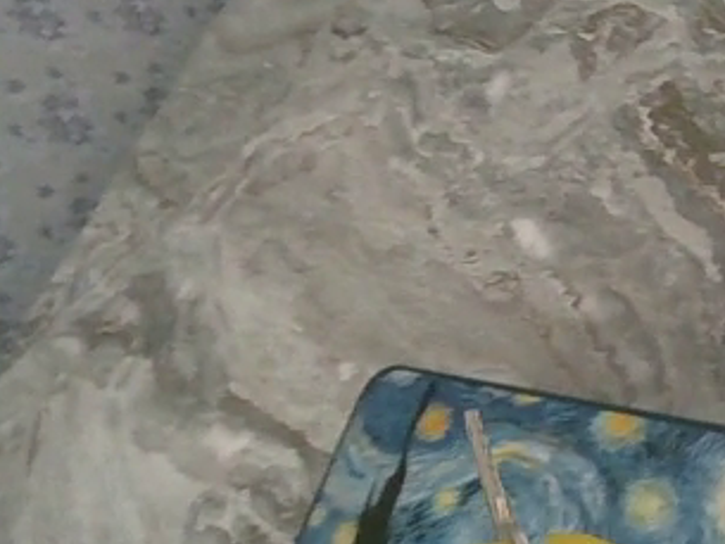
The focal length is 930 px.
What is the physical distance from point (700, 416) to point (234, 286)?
319mm

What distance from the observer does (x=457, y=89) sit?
20.47 inches

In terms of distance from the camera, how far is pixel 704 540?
222 mm

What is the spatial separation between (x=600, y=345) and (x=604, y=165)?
0.305 ft

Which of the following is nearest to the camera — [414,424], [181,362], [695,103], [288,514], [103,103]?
[414,424]

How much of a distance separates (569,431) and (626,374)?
9.5cm

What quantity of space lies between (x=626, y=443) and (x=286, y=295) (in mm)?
303

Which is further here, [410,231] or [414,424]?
[410,231]

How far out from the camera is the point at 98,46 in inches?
31.93

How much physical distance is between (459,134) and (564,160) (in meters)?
0.080

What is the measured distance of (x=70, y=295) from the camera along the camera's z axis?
27.86 inches

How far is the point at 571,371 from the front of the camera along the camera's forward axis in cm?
37.0

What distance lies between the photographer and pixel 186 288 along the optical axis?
0.604 m

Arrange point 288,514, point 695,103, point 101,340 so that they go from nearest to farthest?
point 695,103
point 288,514
point 101,340

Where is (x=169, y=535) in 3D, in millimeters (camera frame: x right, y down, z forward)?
(-94, 132, 494)

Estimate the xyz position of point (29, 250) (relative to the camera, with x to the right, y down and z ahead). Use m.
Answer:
(-0.265, -0.018, 0.806)

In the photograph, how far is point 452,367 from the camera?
417 millimetres

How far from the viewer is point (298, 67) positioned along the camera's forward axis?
2.158ft

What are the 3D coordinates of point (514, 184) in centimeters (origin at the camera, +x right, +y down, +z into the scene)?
(7.4, -4.3, 44.8)

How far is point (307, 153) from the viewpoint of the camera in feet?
1.934

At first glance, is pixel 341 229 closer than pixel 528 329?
No

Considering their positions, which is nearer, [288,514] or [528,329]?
[528,329]

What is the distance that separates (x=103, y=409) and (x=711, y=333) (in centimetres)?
39.2
